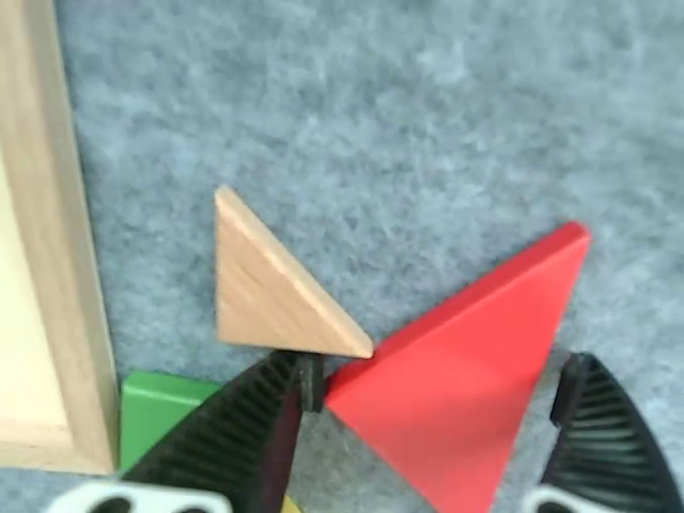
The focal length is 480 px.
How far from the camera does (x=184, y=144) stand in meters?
0.097

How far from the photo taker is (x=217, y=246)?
0.097 metres

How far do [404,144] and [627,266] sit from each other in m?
0.056

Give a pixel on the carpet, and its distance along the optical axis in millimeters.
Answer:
(429, 106), 92 millimeters

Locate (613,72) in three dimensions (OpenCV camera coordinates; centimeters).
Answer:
(4.7, -3.4, 8.8)

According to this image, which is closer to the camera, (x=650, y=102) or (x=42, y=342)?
(x=650, y=102)

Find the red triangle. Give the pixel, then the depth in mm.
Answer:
(464, 358), 107 mm

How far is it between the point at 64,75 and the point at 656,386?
5.86 inches

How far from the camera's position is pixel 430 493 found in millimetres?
129

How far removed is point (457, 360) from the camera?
107 millimetres

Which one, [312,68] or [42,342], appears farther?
[42,342]

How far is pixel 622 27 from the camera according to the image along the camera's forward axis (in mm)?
85

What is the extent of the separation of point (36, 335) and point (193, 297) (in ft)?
0.130

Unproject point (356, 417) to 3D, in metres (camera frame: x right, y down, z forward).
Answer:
(0.000, 0.038, 0.115)

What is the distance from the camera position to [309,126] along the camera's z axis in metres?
0.095

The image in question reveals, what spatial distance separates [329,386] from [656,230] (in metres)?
0.080

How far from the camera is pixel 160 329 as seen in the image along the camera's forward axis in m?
0.117

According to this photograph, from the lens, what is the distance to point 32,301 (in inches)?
4.39
